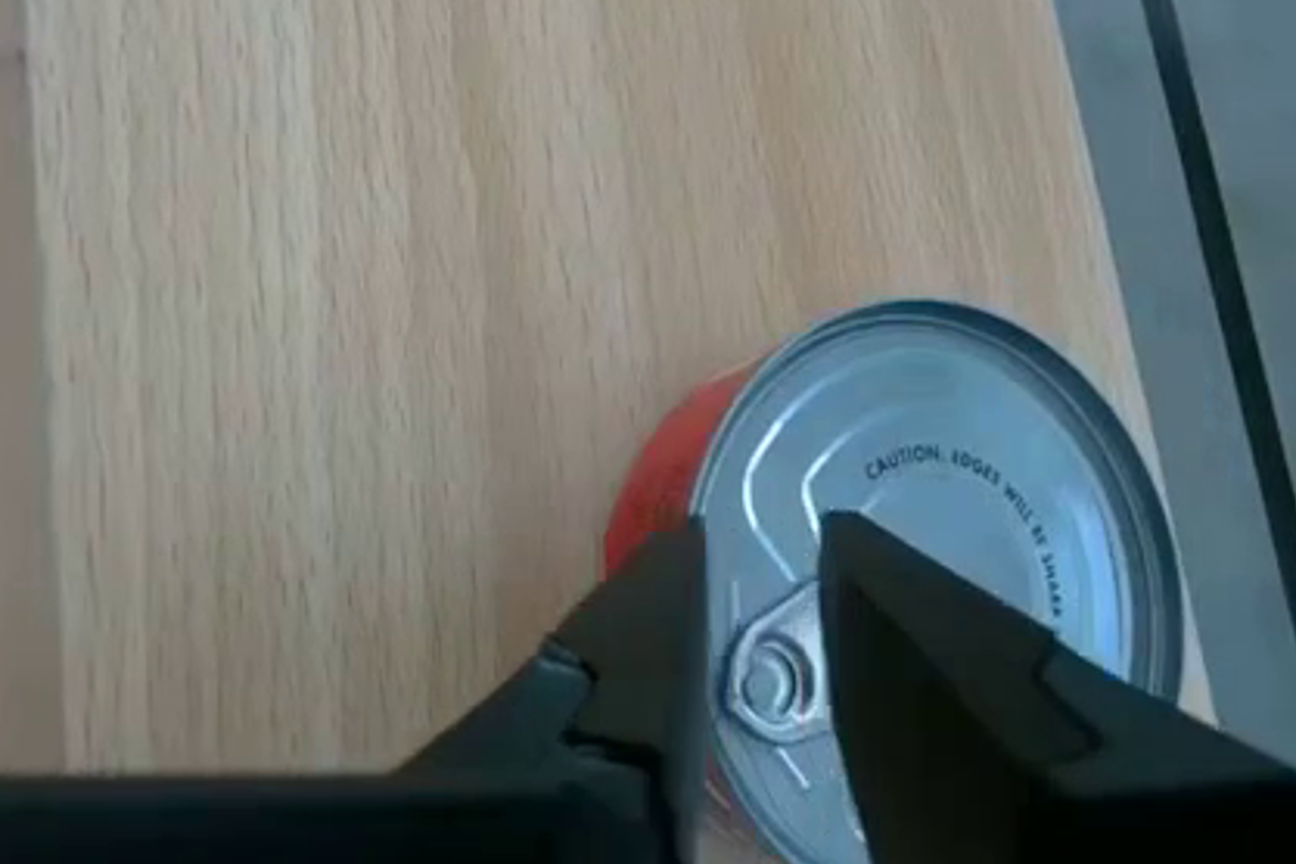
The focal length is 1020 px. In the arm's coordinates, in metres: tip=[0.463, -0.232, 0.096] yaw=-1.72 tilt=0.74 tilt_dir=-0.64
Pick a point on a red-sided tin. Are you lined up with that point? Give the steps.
Red-sided tin: pixel (983, 536)
Going straight down, the gripper lands at: (593, 596)
Gap right in the picture ≈ 0.045 m
Gap up in the picture ≈ 0.007 m
Picture right, in the arm's axes = (cos(yaw), sin(yaw)) = (cos(-1.72), sin(-1.72)) = (-0.149, -0.989)
Picture up, in the arm's axes = (-sin(yaw), cos(yaw)) = (0.989, -0.149)
Move = gap right * picture right + gap up * picture up = 0.045 * (-0.149, -0.989) + 0.007 * (0.989, -0.149) = (0.000, -0.046) m
Goal = tip + move = (0.463, -0.232) + (0.000, -0.046) = (0.463, -0.278) m
Distance to move = sqrt(0.000^2 + (-0.046)^2) = 0.046 m
Lined up (within 0.02 m)? 0.046 >= 0.02, so no
